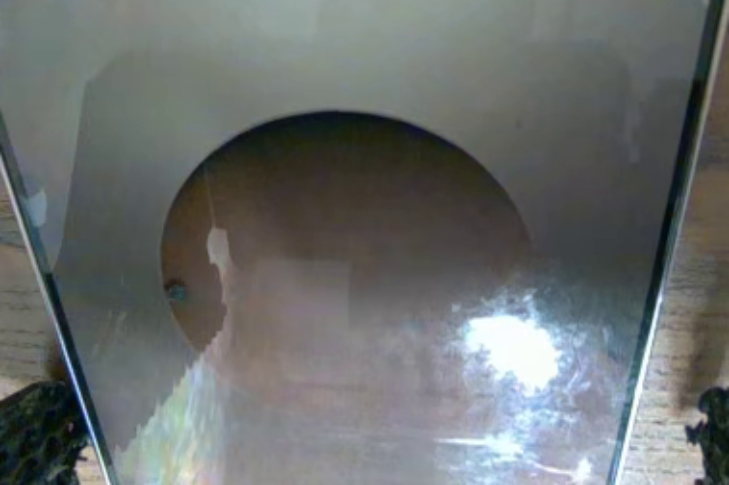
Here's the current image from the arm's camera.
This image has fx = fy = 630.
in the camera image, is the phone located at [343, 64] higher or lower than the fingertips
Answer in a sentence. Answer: In the camera image, the phone located at [343, 64] appears higher than the fingertips.
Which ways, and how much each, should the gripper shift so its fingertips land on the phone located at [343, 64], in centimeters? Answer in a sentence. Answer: The fingertips will meet the phone located at [343, 64] after a gripper-frame move of 0.6 cm left, 5.5 cm up and 0.2 cm back.
